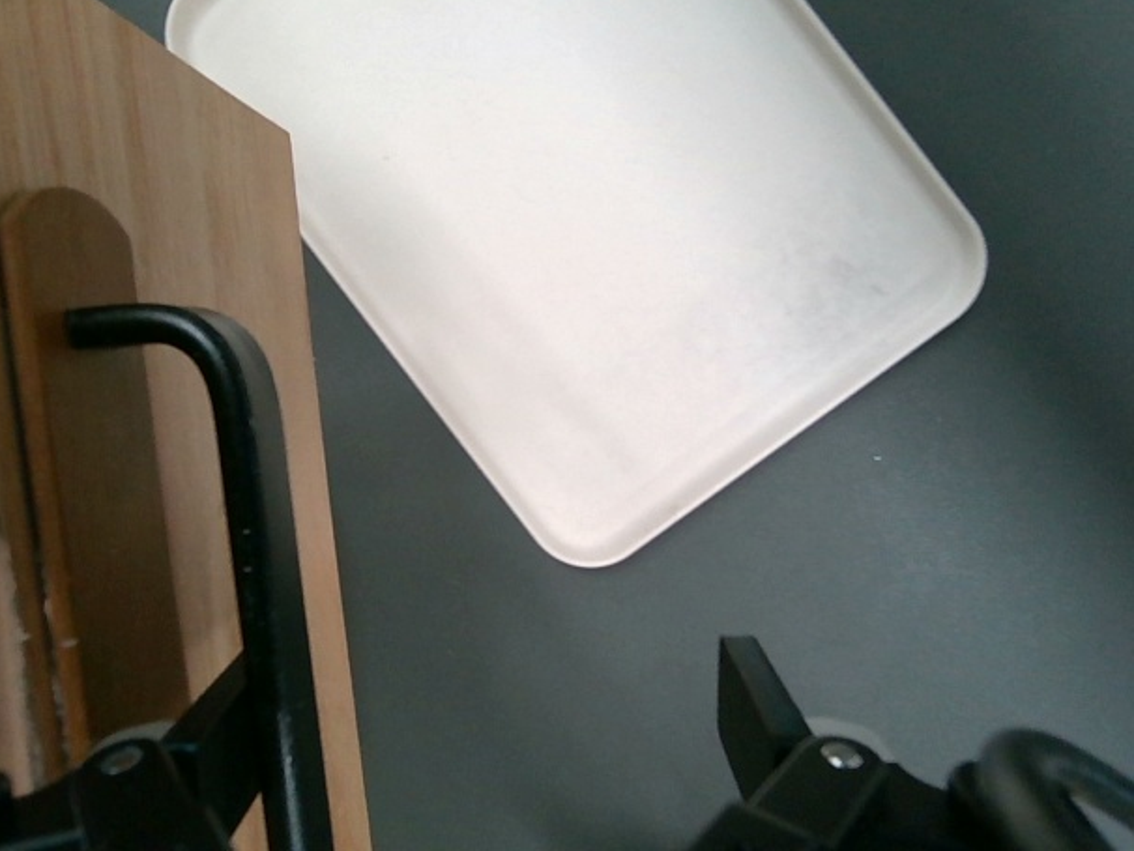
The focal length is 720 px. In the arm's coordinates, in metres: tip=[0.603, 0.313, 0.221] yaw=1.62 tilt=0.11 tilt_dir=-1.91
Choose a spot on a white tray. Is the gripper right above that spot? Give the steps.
White tray: at (607, 187)
Going straight down, the gripper lands at: (574, 463)
Error right in the picture ≈ 0.020 m
Error up in the picture ≈ 0.145 m
Picture right, in the arm's axes = (cos(yaw), sin(yaw)) = (cos(1.62), sin(1.62)) = (-0.049, 0.999)
Picture up, in the arm's axes = (-sin(yaw), cos(yaw)) = (-0.999, -0.049)
Move = error right × picture right + error up × picture up = 0.020 × (-0.049, 0.999) + 0.145 × (-0.999, -0.049) = (-0.146, 0.013) m
New position = tip + move = (0.603, 0.313) + (-0.146, 0.013) = (0.457, 0.326) m
Length of the move = √((-0.146)² + 0.013²) = 0.147 m
Lined up (within 0.02 m)? 0.147 ≥ 0.02, so no
